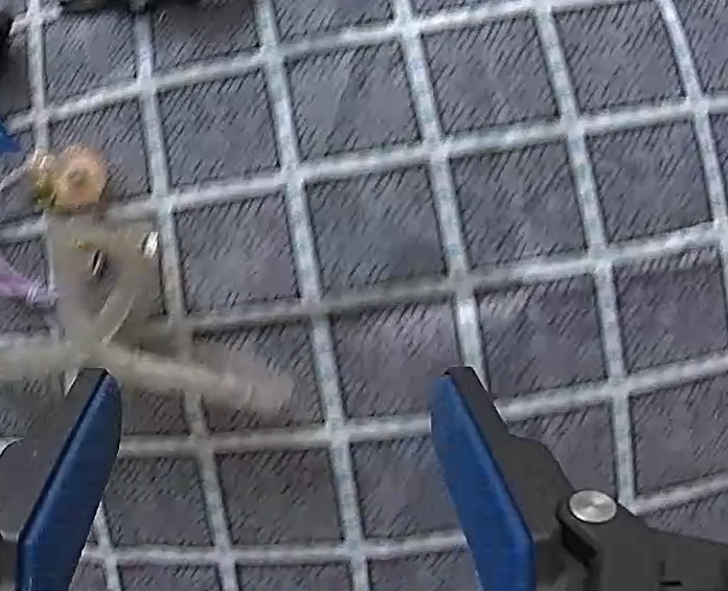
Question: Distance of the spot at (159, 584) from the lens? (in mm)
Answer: around 201 mm

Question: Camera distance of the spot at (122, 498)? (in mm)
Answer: around 201 mm

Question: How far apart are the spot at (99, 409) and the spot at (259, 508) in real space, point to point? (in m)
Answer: around 0.109 m

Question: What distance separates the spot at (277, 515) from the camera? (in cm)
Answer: around 19.6 cm

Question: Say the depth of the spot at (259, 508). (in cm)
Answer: around 19.7 cm

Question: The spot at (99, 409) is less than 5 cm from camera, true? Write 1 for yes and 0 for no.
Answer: 0

